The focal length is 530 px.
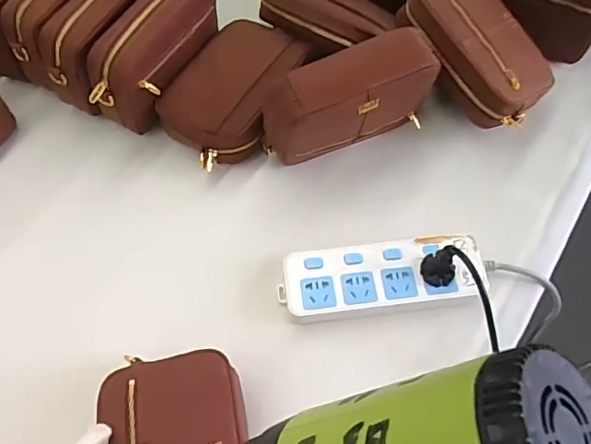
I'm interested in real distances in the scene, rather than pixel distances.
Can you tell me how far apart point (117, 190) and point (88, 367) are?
0.20m

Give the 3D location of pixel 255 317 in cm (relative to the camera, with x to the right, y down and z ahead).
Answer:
(-4.2, 10.0, 55.7)

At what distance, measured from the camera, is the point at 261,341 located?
0.54m

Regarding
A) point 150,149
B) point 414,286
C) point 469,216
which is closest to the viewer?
point 414,286

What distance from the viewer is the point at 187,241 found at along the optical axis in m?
0.61

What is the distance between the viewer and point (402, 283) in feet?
1.75

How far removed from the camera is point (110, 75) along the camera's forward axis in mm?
573

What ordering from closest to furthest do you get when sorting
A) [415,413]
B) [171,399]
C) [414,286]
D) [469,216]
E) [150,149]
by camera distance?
[415,413] < [171,399] < [414,286] < [469,216] < [150,149]

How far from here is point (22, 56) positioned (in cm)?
62.2

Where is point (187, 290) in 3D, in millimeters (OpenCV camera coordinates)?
(-119, 75, 582)

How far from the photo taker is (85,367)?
0.55 m

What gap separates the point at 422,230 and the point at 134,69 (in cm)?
36.0

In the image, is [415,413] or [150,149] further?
[150,149]

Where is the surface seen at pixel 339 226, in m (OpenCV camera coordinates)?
(0.050, 0.005, 0.611)

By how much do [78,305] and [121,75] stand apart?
25.2 cm

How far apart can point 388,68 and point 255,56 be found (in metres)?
0.17

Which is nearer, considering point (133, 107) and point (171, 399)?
point (171, 399)

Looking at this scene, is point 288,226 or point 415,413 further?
point 288,226

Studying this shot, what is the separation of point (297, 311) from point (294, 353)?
41 millimetres

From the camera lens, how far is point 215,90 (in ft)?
1.97

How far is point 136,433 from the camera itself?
17.23 inches

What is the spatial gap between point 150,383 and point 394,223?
31.1 cm

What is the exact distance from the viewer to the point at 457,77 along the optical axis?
0.61 m
